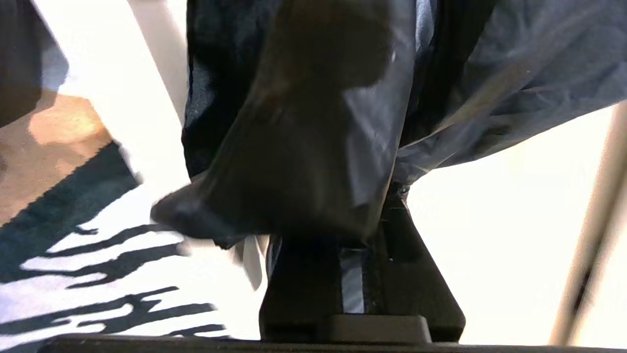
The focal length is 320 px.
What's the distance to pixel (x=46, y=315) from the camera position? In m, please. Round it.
0.75 m
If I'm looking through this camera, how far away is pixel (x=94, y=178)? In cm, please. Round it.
57 cm
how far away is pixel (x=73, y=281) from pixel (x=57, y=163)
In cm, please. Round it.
31 cm
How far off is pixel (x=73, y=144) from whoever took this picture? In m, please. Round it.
0.54 m
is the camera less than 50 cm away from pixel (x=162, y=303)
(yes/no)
no
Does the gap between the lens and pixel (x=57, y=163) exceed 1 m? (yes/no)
no
